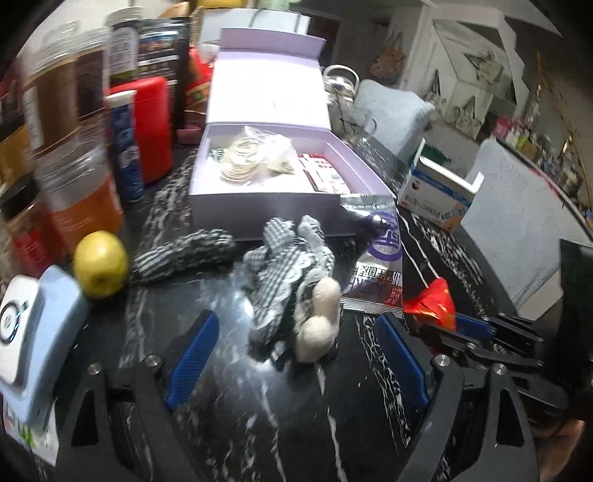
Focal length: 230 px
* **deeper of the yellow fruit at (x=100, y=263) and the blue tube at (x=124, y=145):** blue tube
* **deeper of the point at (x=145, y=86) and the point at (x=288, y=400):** point at (x=145, y=86)
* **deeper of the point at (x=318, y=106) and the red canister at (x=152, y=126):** point at (x=318, y=106)
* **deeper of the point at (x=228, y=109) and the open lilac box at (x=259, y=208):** point at (x=228, y=109)
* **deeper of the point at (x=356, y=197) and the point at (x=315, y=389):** point at (x=356, y=197)
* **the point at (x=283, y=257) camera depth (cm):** 15.6
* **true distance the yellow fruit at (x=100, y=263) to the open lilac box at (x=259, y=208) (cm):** 15.0
